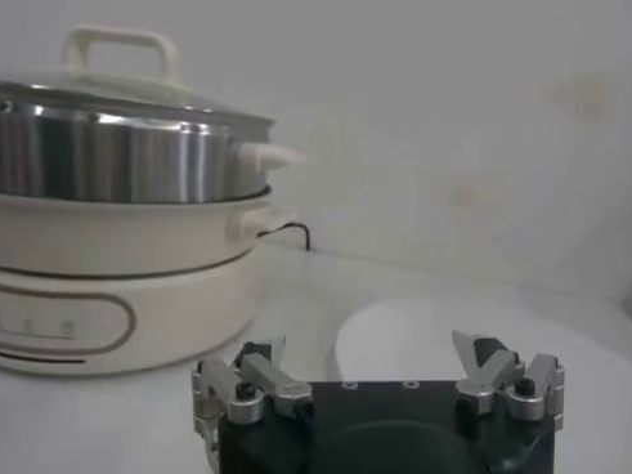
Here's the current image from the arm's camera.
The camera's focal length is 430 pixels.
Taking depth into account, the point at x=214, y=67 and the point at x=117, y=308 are 21.0 inches apart.
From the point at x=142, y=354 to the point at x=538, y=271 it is 24.3 inches.
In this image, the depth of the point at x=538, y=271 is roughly 27.2 inches.
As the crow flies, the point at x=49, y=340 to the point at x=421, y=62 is 24.0 inches.
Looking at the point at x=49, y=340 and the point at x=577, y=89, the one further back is the point at x=577, y=89.
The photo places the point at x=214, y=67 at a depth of 29.3 inches.
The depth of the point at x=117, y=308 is 13.2 inches.
